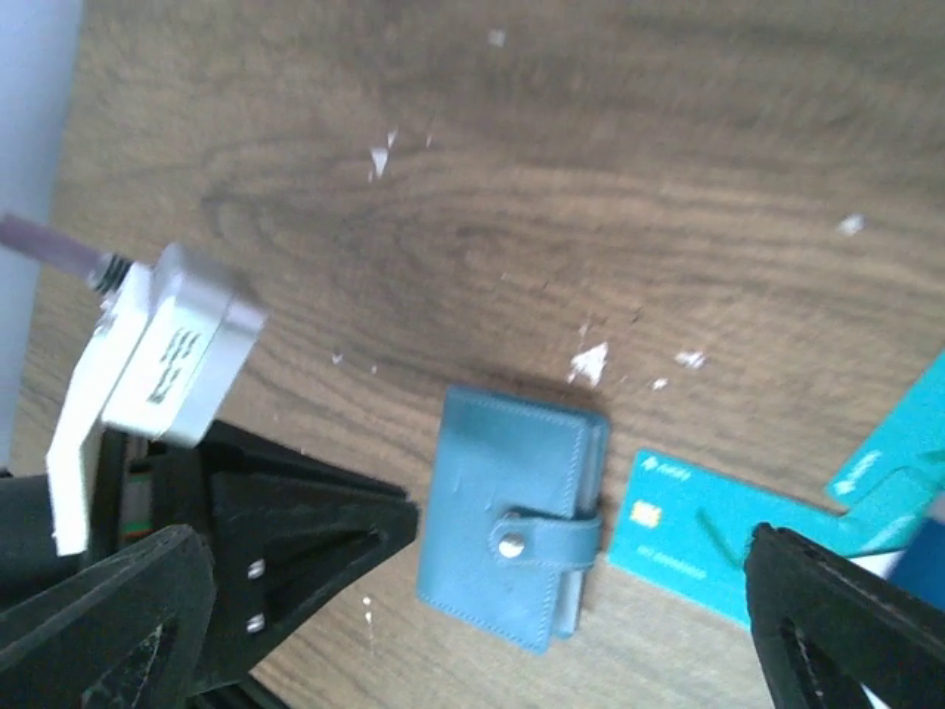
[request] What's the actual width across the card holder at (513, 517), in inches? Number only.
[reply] 3.2
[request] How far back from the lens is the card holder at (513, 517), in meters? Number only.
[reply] 0.252
